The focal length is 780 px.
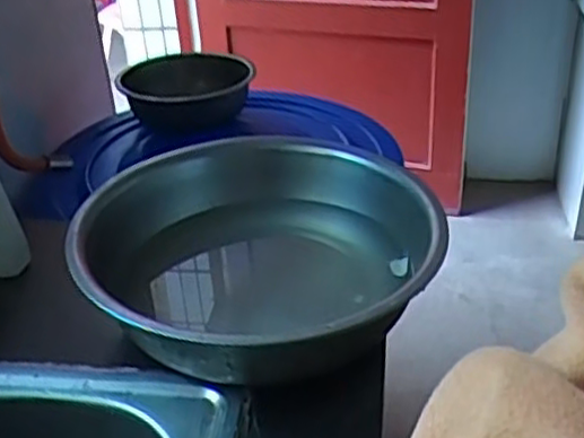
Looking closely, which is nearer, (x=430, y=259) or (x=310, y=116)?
(x=430, y=259)

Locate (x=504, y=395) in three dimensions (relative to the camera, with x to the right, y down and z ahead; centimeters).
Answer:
(7.9, 6.6, 28.7)

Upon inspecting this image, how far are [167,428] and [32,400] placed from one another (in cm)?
12.8

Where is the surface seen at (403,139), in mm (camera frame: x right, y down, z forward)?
(310, -221, 2137)

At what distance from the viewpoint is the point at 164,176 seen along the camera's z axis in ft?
2.640

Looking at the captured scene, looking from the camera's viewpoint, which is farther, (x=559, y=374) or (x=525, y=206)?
(x=525, y=206)

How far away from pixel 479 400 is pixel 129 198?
1.786 feet

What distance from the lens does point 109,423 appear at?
688 millimetres

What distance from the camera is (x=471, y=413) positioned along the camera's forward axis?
311 millimetres

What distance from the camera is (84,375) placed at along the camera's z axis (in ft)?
2.309

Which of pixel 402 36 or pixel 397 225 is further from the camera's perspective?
pixel 402 36

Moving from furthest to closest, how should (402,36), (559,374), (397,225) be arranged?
(402,36), (397,225), (559,374)

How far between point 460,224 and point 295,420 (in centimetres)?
153.9

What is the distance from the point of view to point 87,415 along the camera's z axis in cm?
68.9

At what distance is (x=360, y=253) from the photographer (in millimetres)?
812

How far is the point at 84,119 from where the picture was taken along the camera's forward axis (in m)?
1.517

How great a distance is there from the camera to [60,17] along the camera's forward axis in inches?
54.83

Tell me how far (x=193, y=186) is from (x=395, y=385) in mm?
993

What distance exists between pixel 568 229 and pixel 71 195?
1418 mm

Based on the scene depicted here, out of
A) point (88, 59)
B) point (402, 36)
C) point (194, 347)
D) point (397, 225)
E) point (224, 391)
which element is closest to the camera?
point (194, 347)

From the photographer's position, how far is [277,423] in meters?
0.647

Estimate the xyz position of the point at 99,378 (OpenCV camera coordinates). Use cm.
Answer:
(-17.1, 14.2, 69.9)

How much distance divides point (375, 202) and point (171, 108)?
0.488 m
